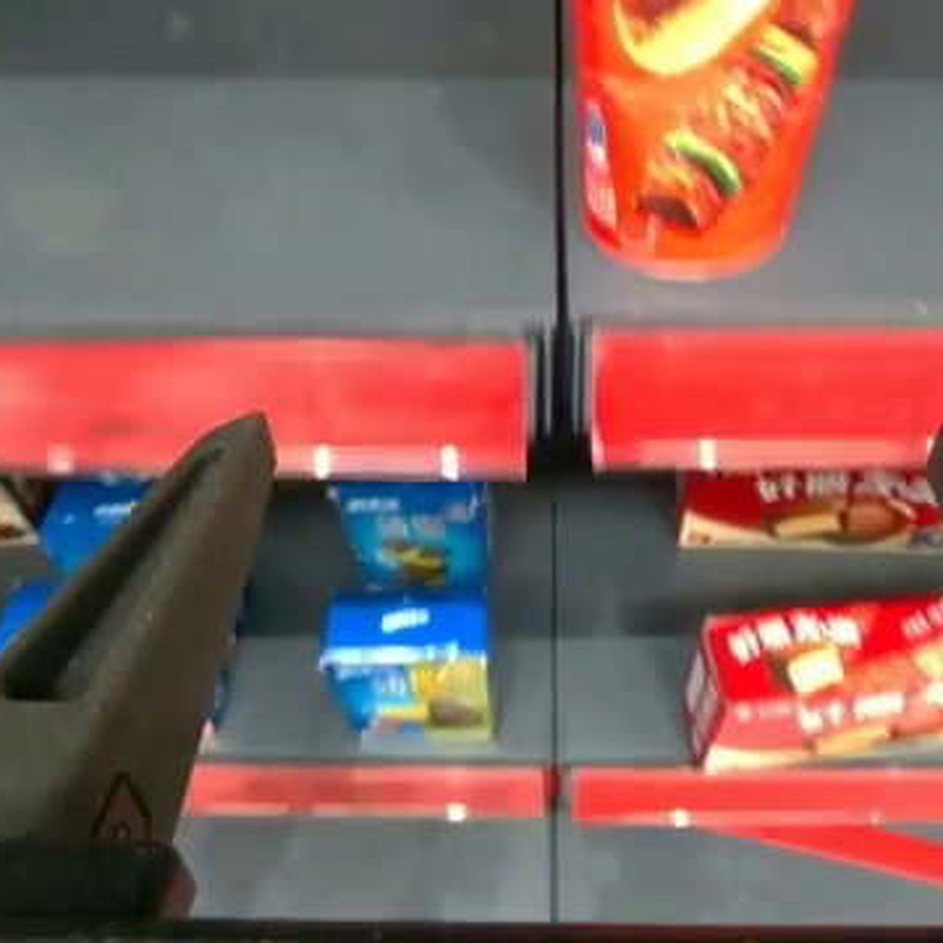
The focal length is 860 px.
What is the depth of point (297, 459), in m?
0.273
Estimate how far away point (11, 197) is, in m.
0.301
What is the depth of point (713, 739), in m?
0.544
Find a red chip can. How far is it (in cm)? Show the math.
Position in the image: (703, 119)
Opposite edges: (582, 140), (810, 140)
Size in pixels = 810 - 582 = 228 px
Real size ≈ 6.5 cm
Depth = focal length · real size / size in pixels = 860 · 6.5 / 228 = 24.5 cm
